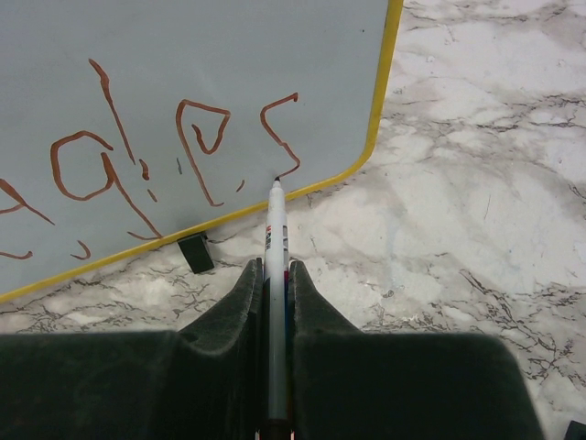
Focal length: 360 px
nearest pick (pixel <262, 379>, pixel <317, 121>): pixel <262, 379>
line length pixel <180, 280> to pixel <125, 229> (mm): 50
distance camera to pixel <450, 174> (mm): 245
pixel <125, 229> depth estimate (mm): 186
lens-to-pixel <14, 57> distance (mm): 103
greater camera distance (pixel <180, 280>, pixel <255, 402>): pixel <180, 280>
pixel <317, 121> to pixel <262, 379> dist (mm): 117
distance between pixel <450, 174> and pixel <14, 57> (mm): 236
